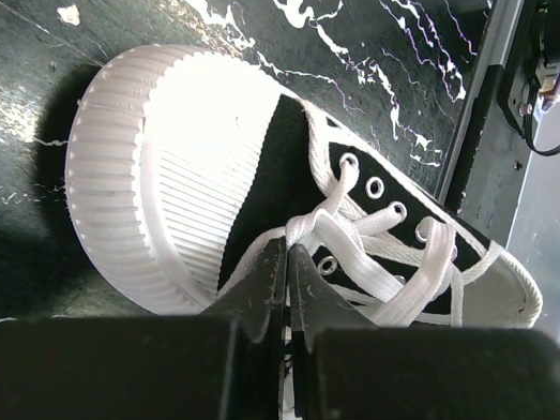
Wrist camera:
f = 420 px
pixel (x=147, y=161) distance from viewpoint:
11.2 centimeters
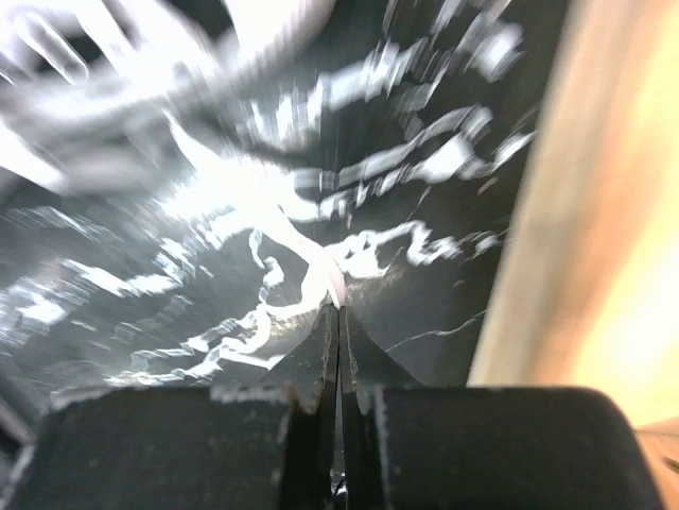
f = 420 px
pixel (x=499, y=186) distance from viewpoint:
19.2 centimeters
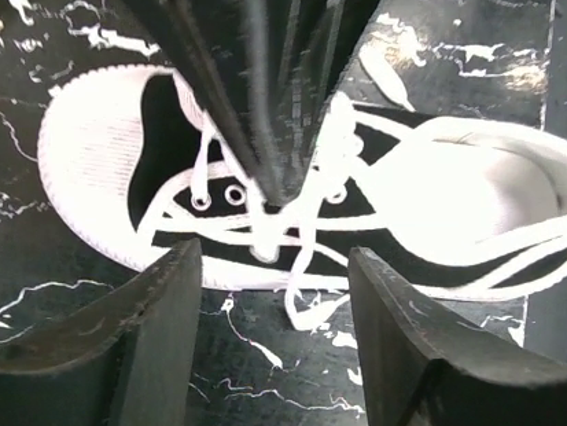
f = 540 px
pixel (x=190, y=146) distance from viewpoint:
22.7 centimeters
